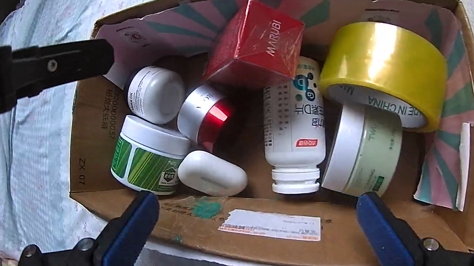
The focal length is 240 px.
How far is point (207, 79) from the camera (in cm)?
18.6
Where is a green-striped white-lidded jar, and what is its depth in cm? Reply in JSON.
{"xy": [149, 156], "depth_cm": 17.2}
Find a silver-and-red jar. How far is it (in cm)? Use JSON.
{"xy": [207, 114], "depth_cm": 17.9}
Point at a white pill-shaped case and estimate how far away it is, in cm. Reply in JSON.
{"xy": [214, 173], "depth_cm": 18.1}
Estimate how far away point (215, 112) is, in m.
0.18
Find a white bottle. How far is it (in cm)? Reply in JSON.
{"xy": [294, 126], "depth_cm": 16.4}
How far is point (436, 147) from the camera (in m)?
0.14
